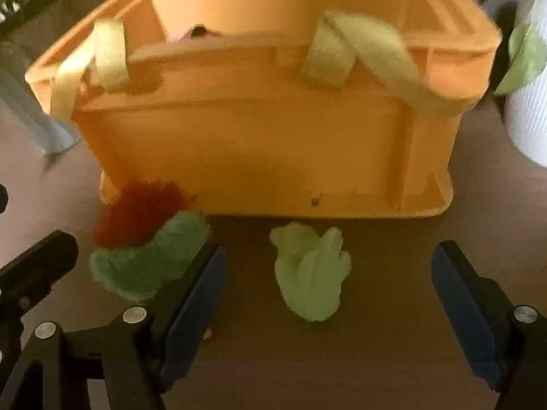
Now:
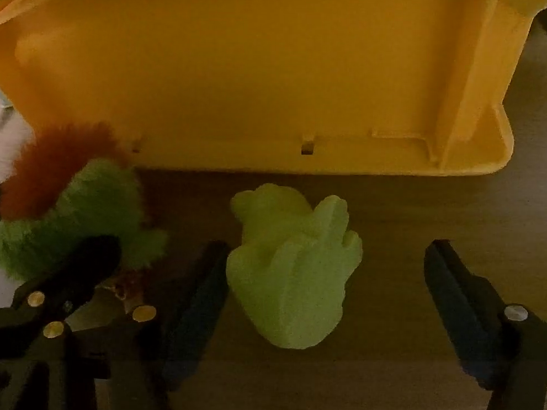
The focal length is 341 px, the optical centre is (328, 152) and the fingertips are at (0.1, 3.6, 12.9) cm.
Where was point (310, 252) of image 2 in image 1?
[320, 262]
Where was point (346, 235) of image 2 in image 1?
[341, 253]
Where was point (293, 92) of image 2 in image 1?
[308, 168]
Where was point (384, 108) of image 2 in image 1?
[363, 177]
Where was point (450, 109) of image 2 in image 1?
[404, 177]
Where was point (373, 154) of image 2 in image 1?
[357, 205]
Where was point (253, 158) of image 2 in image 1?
[279, 208]
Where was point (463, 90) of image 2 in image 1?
[410, 167]
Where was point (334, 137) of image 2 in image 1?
[331, 194]
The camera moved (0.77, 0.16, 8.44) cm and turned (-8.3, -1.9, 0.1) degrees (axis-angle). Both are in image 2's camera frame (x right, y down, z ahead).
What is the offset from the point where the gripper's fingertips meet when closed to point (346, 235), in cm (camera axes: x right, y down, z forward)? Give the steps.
Match in image 1: (341, 253)
Lens distortion: too large to triangulate
Depth: about 12.2 cm
Right of the camera = (x - centre x) * depth / focal length = (346 - 328) * 12.2 / 341 = 0.6 cm
Down from the camera = (y - centre y) * depth / focal length = (235 - 152) * 12.2 / 341 = 3.0 cm
From the fingertips = (right, down, depth) - fingertips = (0.6, 3.0, 12.2) - (0.1, 3.6, 12.9) = (0.5, -0.6, -0.7) cm
Between the fingers? yes
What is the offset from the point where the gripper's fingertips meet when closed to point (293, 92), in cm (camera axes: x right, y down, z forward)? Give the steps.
Match in image 1: (308, 168)
Lens distortion: small
Without the rotation = (308, 168) rotated by (8.3, 1.9, -0.1) degrees = (319, 119)
Disparity in y = 119 - 92 = 27 px
Pixels from centre = 119 - 152 = -33 px
Depth = (focal length * move down - pixels from centre * move ahead) / disparity = (341 * 0.16 - (-33) * 8.44) / 27 = (54.56 - (-278.52)) / 27 = 333.08 / 27 = 12.3 cm
Right of the camera = (x - centre x) * depth / focal length = (293 - 328) * 12.3 / 341 = -1.3 cm
Down from the camera = (y - centre y) * depth / focal length = (92 - 152) * 12.3 / 341 = -2.2 cm
From the fingertips = (right, down, depth) - fingertips = (-1.3, -2.2, 12.3) - (0.1, 3.6, 12.9) = (-1.4, -5.8, -0.6) cm
Between the fingers? no
